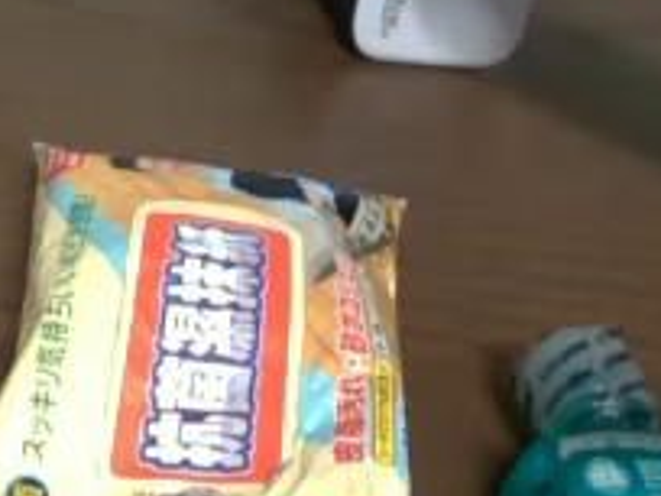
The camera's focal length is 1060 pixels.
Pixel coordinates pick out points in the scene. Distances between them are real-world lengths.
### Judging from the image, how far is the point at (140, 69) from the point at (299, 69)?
0.076 m

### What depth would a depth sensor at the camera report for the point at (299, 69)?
0.487 m

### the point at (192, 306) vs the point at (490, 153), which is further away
the point at (490, 153)

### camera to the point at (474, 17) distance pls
0.502 m

